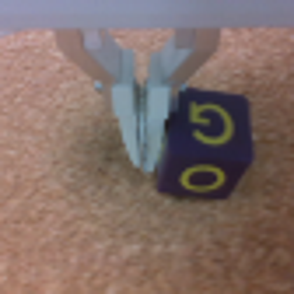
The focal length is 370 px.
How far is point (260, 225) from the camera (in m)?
0.161
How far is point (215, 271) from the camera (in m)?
0.157
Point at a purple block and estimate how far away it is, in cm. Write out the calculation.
Pixel: (204, 148)
Edges: (170, 140), (249, 150)
Size in pixels = √((249 − 170)² + (150 − 140)²) = 80 px
True size ≈ 3.4 cm
Distance = focal length × true size ÷ size in pixels = 370 × 3.4 ÷ 80 = 15.7 cm
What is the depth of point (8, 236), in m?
0.189
